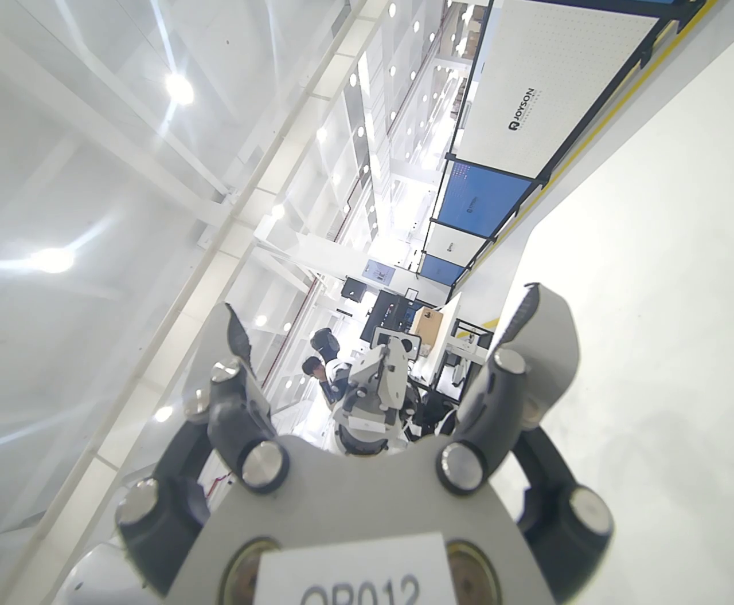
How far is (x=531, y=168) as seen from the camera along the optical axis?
2702 mm

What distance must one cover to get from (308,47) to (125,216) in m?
3.75

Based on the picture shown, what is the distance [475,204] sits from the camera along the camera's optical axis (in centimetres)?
350.9

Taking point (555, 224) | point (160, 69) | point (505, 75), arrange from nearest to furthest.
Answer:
point (555, 224), point (505, 75), point (160, 69)

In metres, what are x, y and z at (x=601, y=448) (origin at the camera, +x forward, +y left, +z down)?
(0.239, -0.213, 0.147)

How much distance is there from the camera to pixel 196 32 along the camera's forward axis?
283.4 centimetres

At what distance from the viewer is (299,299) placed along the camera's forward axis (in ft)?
19.98

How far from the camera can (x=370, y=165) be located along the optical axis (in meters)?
6.16

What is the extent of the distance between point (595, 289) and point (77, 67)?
395.0 centimetres

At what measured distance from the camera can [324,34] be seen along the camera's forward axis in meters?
4.25

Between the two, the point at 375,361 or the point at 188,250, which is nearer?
the point at 375,361

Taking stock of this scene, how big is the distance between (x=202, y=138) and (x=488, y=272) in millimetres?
4166

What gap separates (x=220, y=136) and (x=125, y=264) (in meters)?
2.02

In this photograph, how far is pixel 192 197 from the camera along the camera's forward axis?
3336 millimetres

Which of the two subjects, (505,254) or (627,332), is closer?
(627,332)

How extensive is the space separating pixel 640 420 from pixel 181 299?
425.8 centimetres

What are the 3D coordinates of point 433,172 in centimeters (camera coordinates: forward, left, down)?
(586.7, -143.2, -266.8)

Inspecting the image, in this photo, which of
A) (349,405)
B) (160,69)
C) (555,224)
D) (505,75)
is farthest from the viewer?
(160,69)

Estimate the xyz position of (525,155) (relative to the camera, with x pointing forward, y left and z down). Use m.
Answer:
(2.601, -1.561, -1.354)

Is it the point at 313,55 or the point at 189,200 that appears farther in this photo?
the point at 313,55

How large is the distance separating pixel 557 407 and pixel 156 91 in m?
4.16

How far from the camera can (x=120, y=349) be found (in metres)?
3.26

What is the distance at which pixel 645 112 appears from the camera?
4.881 ft
